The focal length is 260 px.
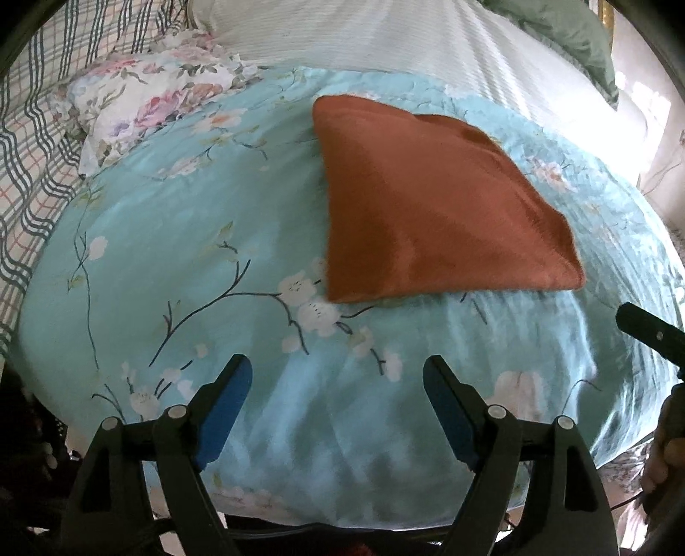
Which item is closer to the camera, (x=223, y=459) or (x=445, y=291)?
(x=223, y=459)

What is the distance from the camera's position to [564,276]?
167mm

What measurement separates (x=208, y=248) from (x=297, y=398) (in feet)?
0.421

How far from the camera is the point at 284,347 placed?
0.460 ft

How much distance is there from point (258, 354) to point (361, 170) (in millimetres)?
146

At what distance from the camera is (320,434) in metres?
0.117

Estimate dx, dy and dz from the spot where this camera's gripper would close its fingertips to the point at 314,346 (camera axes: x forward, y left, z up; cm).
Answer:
(1.1, 1.2, 0.3)

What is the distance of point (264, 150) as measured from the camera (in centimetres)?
27.3

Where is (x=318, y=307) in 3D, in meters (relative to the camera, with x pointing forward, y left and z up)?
(0.157, 0.011, -0.011)

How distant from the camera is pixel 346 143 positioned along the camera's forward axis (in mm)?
208

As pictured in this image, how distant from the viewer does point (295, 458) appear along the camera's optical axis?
110 mm

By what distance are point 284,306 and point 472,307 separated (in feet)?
0.405

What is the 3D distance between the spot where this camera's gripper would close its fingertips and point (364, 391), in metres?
0.023

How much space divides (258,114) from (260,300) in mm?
340

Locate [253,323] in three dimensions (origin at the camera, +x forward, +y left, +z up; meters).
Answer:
(0.148, 0.049, -0.021)

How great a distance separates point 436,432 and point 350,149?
21.4 centimetres

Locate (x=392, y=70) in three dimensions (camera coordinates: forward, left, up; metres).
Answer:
(0.434, -0.124, 0.487)

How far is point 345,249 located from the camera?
0.524 ft

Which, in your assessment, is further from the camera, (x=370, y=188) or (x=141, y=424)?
(x=370, y=188)

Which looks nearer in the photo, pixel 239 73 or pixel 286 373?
pixel 286 373

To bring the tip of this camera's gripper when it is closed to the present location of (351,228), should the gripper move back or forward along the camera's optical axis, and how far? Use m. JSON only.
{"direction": "forward", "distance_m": 0.032}

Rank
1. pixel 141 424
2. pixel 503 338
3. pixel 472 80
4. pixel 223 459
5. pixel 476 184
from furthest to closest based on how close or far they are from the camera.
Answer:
pixel 472 80
pixel 476 184
pixel 503 338
pixel 223 459
pixel 141 424

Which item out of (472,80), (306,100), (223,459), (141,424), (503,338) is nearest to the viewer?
(141,424)

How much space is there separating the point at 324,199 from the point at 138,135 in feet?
1.261

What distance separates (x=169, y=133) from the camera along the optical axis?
315 millimetres

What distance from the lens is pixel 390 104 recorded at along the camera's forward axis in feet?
1.214

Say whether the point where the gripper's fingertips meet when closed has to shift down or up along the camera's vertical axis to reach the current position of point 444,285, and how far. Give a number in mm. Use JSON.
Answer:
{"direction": "up", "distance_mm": 37}
